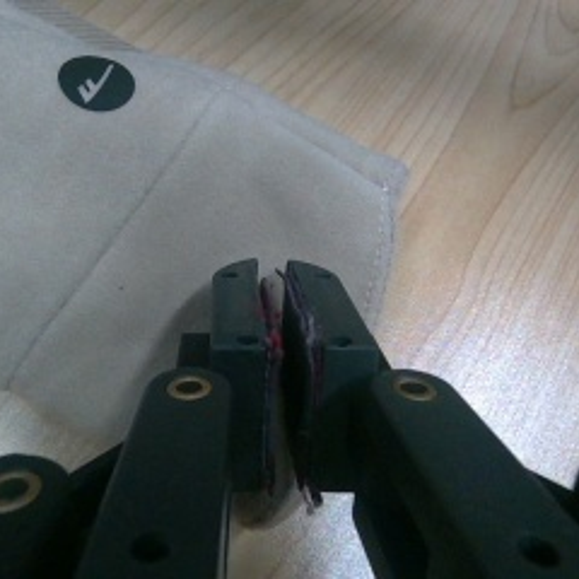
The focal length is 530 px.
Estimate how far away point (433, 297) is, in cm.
12.6
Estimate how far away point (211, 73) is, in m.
0.147
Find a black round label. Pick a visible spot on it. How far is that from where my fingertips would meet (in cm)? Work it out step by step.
Where the fingertips would meet: at (266, 324), depth ≈ 11.4 cm
Black round label: at (95, 78), depth ≈ 12.9 cm
Forward = object depth - fingertip depth = 12.9 - 11.4 = 1.5 cm
Right of the fingertips ≈ -4.1 cm
Down from the fingertips ≈ -6.0 cm
Total distance = √(forward² + right² + down²) = √(1.5² + (-4.1)² + (-6.0)²) = 7.4 cm
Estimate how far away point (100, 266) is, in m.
0.104
